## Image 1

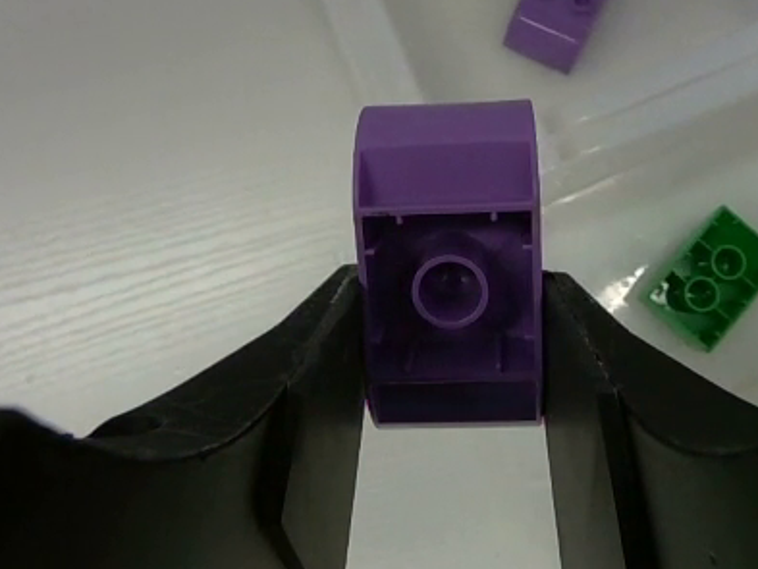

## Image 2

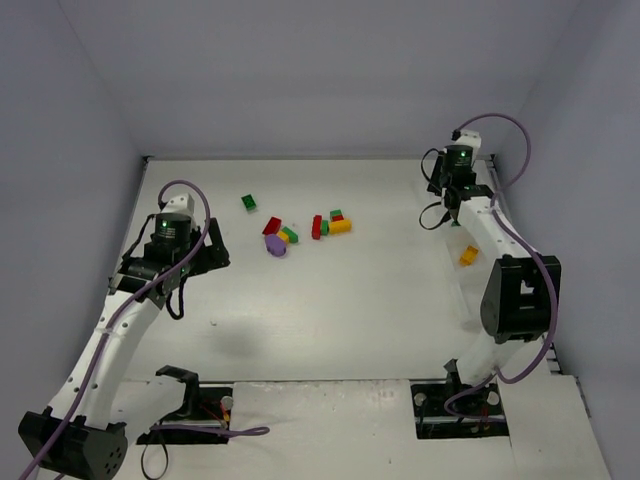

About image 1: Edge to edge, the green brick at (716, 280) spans 32 mm.
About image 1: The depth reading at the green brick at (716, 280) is 290 mm.
